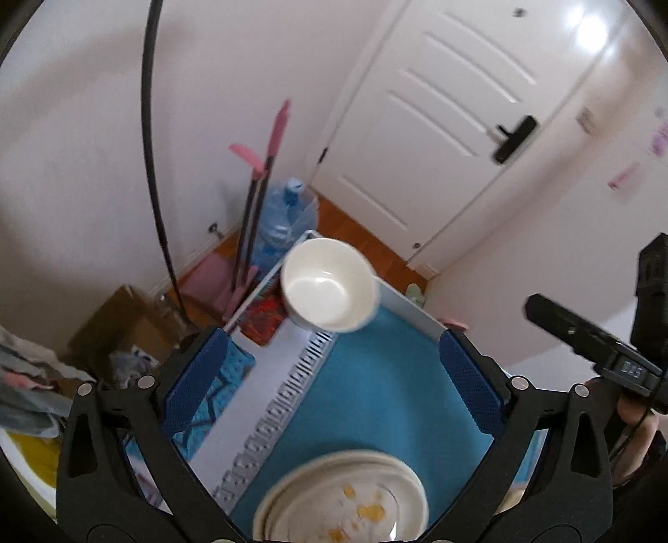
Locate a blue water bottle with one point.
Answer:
(284,222)

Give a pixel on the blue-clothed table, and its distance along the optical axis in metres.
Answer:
(376,397), 0.277 metres

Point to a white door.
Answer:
(439, 125)

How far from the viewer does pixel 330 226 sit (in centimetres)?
154.4

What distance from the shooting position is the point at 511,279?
2.634 ft

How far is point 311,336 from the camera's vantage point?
288 mm

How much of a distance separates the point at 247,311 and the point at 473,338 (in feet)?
2.742

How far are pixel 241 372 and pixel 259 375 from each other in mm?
19

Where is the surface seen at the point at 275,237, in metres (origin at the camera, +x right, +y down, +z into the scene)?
(-0.202, -0.098, 0.865)

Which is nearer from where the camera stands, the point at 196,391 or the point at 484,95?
the point at 196,391

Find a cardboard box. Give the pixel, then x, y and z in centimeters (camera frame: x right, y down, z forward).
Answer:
(121, 322), at (-79.0, 21.0, 68.7)

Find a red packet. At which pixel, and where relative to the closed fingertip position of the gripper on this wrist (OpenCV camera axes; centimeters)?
(263,318), offset (-7.8, 2.4, 14.3)

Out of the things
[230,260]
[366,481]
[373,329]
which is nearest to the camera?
[366,481]

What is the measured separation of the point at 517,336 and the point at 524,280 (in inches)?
9.36

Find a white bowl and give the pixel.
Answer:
(330,288)

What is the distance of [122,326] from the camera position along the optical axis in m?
0.702

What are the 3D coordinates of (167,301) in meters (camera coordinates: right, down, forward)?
(-0.716, 0.153, 0.922)

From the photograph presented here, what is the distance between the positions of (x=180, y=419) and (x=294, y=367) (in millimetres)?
209

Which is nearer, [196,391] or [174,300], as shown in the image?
[196,391]

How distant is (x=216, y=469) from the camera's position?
0.545 feet

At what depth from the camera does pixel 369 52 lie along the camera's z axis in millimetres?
821

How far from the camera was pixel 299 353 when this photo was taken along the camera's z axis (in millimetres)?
270

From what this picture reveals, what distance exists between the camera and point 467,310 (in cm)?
97.7
